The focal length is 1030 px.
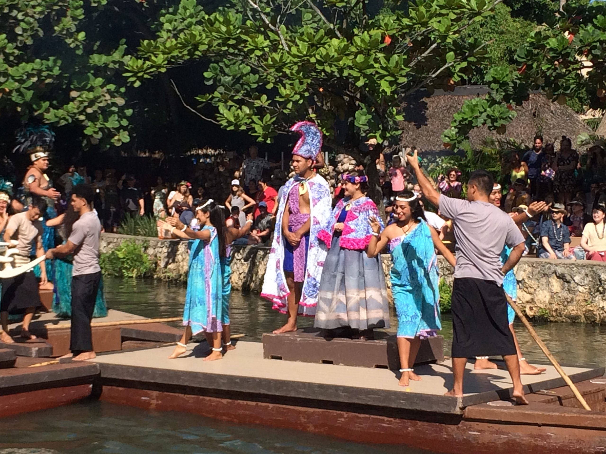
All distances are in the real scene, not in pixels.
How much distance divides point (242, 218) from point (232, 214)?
0.88 feet

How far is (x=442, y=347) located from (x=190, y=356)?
2.50 metres

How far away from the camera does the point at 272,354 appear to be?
9984 millimetres

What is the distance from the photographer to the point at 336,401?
8.56 metres

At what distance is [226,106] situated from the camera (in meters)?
18.4

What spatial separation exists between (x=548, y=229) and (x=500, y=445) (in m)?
9.20

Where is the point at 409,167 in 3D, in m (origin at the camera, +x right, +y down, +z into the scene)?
(2.41, -1.34, 23.30)

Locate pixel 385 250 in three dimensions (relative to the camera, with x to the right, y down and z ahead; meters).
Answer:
(0.78, 0.23, 9.83)

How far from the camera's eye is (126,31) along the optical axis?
26.0 meters

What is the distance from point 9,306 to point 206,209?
97.3 inches

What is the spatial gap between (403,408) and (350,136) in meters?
10.5

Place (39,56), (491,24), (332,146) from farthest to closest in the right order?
(491,24) > (39,56) > (332,146)

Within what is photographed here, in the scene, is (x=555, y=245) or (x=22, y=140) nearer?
(x=555, y=245)

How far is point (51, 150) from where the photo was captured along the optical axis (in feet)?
74.4

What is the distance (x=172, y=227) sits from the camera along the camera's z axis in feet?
32.9

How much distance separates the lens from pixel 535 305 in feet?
50.4

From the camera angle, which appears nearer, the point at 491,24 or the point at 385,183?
the point at 385,183

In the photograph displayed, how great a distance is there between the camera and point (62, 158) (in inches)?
1027

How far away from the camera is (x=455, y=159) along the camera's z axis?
72.9 ft

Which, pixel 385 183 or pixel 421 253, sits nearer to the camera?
pixel 421 253

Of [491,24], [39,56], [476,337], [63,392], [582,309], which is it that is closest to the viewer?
[476,337]

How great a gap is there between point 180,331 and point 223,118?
696cm

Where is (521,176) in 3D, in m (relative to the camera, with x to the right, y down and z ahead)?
(4.24, -0.98, 20.08)
